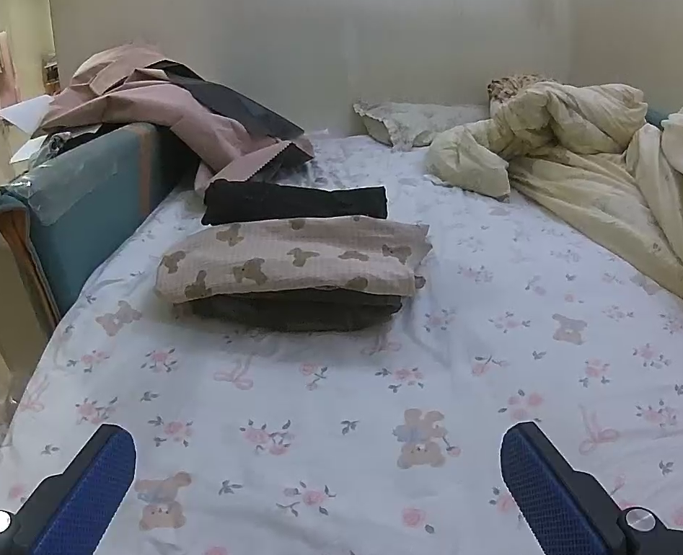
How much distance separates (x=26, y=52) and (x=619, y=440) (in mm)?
4039

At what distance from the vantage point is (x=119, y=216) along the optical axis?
0.770m

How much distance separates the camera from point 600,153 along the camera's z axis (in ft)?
3.023

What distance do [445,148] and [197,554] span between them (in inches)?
41.50

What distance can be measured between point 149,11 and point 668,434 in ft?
6.354

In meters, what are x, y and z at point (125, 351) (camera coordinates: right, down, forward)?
(-0.278, 0.094, 0.523)

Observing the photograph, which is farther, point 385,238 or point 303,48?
point 303,48

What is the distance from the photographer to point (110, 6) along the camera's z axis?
1.364 meters

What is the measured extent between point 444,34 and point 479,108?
32.8 cm

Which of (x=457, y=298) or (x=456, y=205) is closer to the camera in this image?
(x=457, y=298)

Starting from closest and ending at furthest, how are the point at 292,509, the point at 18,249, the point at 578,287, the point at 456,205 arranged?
the point at 292,509 < the point at 18,249 < the point at 578,287 < the point at 456,205

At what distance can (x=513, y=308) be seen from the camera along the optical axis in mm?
594

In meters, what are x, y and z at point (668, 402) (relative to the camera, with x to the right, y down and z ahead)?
(0.390, 0.140, 0.408)

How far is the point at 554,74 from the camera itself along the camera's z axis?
5.333 feet

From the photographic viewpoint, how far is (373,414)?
439 millimetres

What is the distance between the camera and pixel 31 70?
2.656 metres

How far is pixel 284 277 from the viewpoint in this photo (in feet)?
1.745
